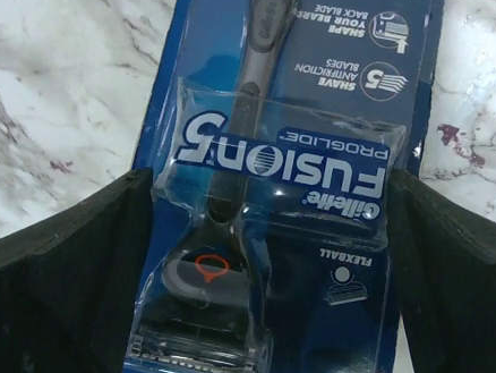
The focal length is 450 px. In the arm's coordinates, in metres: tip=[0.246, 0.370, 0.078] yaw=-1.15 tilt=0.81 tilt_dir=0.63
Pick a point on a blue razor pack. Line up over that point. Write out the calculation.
Blue razor pack: at (291, 92)
Spot straight below the gripper: (279, 175)
Error right in the picture: about 0.000 m
Error up in the picture: about 0.030 m
Picture right, in the arm's axes = (cos(yaw), sin(yaw)) = (cos(-1.15), sin(-1.15)) = (0.408, -0.913)
Picture up, in the arm's axes = (-sin(yaw), cos(yaw)) = (0.913, 0.408)
Move = error right * picture right + error up * picture up = 0.000 * (0.408, -0.913) + 0.030 * (0.913, 0.408) = (0.027, 0.012) m
New position = tip + move = (0.246, 0.370) + (0.027, 0.012) = (0.273, 0.382) m
Length of the move = sqrt(0.027^2 + 0.012^2) = 0.030 m
Lined up before the move (within 0.02 m)? 0.030 >= 0.02, so no
